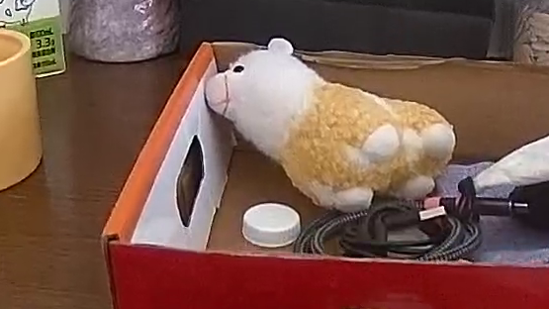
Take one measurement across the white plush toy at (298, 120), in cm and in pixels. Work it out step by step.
Real size ≈ 13.6 cm
Endpoints: (209, 79), (434, 185)
Size in pixels = sqrt((434 - 209)^2 + (185 - 79)^2) = 249 px
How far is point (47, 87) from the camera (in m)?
0.55
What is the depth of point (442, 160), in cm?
40.7
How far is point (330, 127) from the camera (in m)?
0.36
